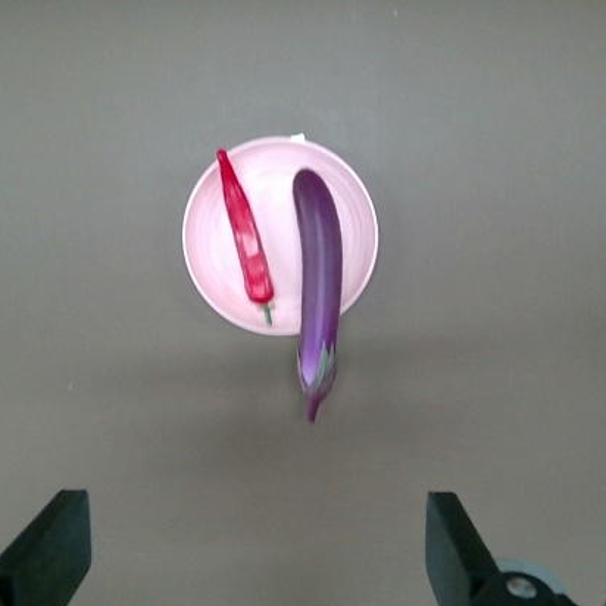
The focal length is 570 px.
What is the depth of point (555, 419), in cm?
62.5
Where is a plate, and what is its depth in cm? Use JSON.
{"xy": [266, 164], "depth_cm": 58.8}
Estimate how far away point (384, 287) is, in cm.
61.2
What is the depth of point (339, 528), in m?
0.637
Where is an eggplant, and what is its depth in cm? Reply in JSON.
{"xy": [318, 222], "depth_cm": 54.2}
